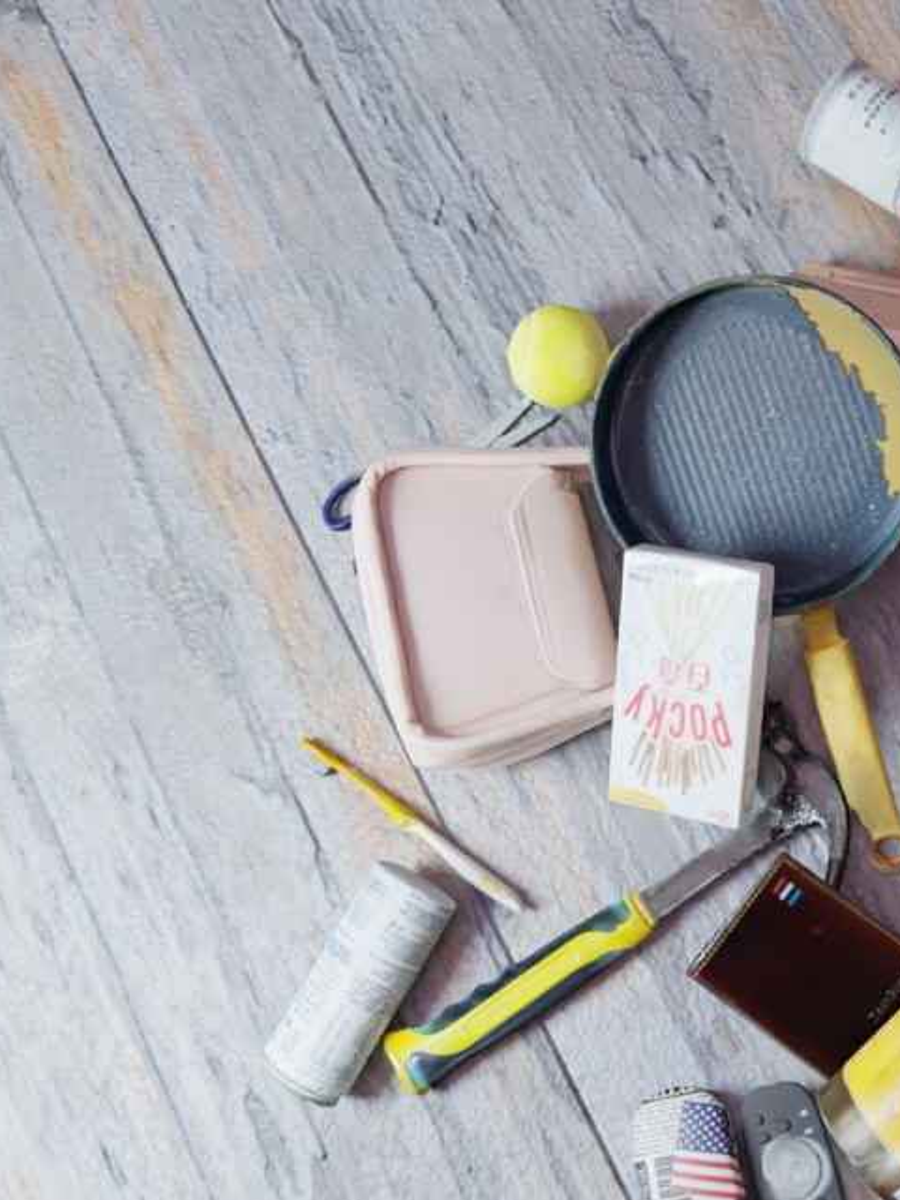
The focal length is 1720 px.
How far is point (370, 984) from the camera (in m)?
1.03
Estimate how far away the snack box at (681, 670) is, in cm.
100.2
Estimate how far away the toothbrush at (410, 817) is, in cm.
109.5
